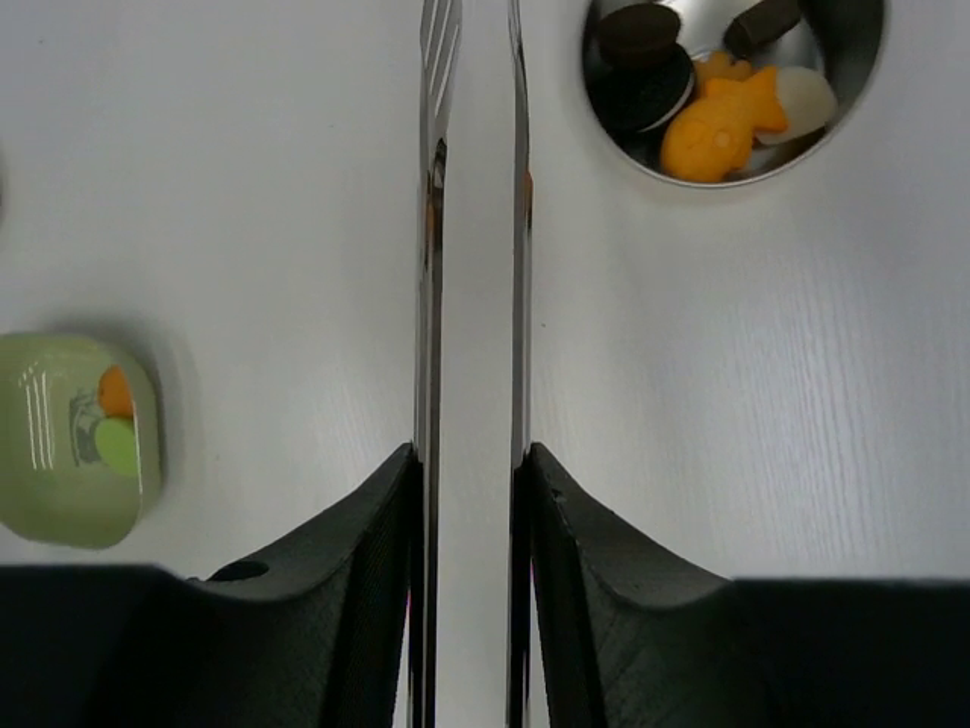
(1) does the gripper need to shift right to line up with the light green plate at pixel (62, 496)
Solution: No.
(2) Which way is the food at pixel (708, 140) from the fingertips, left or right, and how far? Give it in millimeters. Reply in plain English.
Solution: About 100 millimetres right, I think.
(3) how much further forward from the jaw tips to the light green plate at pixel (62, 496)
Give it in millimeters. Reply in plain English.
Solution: 123 millimetres ahead.
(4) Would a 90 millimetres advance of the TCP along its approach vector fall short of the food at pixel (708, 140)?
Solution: Yes.
